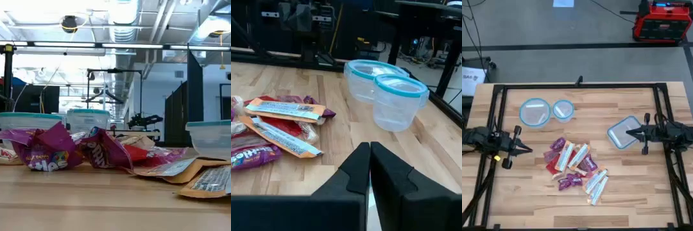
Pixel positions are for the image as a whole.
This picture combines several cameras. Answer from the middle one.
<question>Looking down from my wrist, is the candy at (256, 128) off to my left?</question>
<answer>Yes</answer>
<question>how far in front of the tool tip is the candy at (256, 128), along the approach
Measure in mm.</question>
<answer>221 millimeters</answer>
